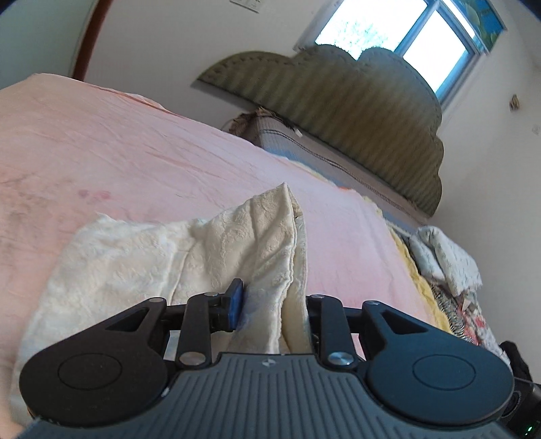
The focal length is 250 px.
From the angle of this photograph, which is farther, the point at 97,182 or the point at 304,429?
the point at 97,182

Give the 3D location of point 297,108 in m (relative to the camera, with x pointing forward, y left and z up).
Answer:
(1.324, -0.162, 0.669)

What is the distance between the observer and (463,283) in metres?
0.789

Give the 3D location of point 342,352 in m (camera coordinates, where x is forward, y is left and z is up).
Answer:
(0.062, -0.020, -0.036)

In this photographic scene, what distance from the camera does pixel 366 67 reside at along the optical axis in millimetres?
1166

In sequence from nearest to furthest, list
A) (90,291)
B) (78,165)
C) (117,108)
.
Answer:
(90,291), (78,165), (117,108)

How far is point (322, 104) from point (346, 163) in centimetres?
39.0

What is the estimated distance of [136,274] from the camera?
0.729ft

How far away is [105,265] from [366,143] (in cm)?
160.9

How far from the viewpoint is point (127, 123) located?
1.488 ft

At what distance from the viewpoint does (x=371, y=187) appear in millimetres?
1387

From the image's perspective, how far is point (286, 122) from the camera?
1.324 metres

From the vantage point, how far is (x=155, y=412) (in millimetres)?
38

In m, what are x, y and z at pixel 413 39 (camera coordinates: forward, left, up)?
(1.104, -0.957, 1.238)

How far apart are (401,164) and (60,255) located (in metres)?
1.884

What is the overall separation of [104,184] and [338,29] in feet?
4.912

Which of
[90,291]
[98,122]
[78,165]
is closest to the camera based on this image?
[90,291]

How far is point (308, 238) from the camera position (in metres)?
0.507

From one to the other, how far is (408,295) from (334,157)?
3.401 feet

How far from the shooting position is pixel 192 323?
7.7 centimetres

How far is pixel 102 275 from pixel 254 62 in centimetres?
130.3

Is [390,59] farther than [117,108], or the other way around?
[390,59]

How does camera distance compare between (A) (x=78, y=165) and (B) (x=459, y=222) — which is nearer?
(A) (x=78, y=165)
